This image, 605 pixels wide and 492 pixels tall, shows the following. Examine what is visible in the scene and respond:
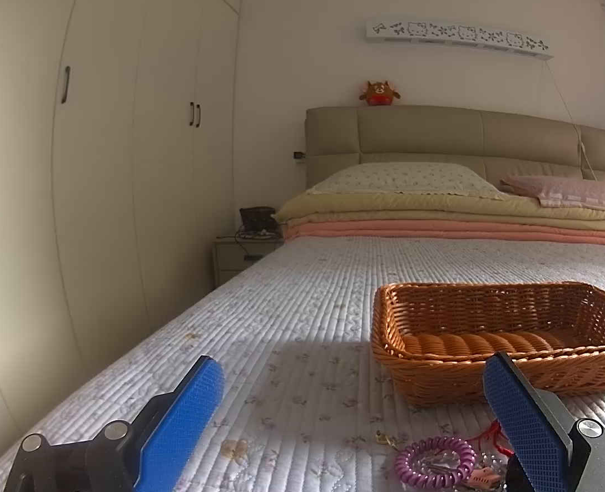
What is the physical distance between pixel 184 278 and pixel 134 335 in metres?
0.44

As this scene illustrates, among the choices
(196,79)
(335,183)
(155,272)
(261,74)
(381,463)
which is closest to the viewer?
(381,463)

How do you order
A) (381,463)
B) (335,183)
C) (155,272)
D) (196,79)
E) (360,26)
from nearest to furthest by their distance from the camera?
1. (381,463)
2. (335,183)
3. (155,272)
4. (196,79)
5. (360,26)

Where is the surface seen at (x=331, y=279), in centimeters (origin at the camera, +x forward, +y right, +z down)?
(65.2, 5.4, 6.3)

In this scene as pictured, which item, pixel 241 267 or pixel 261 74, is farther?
pixel 261 74

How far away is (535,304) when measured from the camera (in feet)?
1.11

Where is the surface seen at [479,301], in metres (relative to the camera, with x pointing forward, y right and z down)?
(0.358, 0.205, 0.064)

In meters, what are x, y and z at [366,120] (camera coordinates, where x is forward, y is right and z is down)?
(1.710, 0.323, -0.667)

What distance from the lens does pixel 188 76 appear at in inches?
59.60

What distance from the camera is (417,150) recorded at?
65.04 inches

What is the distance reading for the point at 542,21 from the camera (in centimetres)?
144.1

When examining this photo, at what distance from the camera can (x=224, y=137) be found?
1.96 meters

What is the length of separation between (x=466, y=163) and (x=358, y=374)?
158.3 cm

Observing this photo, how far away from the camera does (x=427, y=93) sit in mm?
1735

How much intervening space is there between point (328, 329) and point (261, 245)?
135.9 centimetres

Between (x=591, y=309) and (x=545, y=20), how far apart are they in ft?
7.41

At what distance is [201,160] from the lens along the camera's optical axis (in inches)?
67.70

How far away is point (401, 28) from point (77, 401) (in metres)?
2.12

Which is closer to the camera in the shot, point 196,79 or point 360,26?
point 196,79

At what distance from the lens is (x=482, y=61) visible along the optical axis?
161.2cm

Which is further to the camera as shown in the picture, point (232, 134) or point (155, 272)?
point (232, 134)

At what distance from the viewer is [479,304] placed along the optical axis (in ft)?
1.17

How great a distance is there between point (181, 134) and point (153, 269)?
64.6cm
